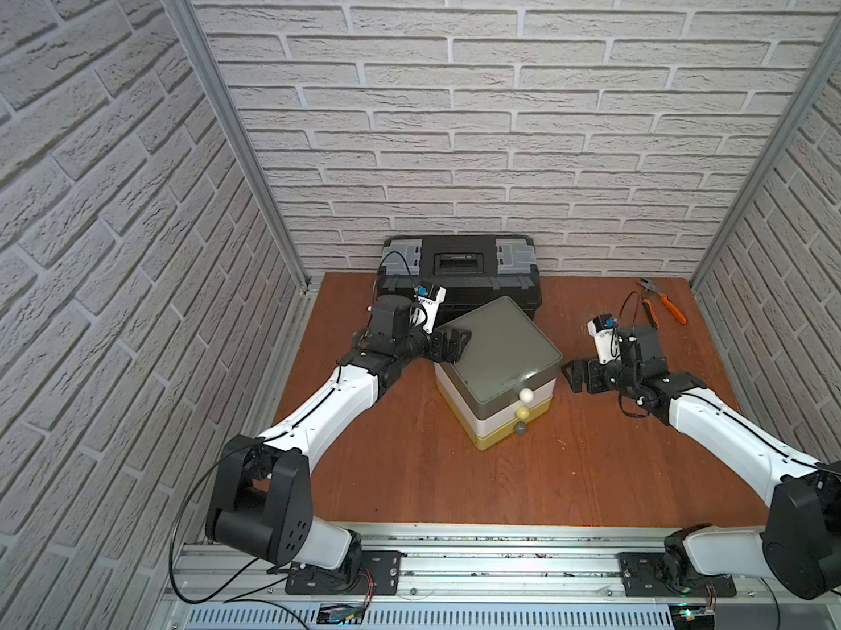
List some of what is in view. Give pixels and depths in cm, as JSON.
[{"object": "orange handled pliers", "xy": [647, 297], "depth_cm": 119.7}]
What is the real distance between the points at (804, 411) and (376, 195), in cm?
108.4
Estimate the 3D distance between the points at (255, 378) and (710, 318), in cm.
126.2
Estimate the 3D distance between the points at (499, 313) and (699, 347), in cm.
58.1
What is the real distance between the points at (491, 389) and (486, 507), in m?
0.258
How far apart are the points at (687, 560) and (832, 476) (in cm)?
30.6
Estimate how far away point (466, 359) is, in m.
0.828
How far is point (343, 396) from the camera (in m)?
0.552
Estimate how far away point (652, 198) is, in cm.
105.9
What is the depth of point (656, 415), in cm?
63.5
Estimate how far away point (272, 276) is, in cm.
110.2
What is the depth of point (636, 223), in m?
1.115
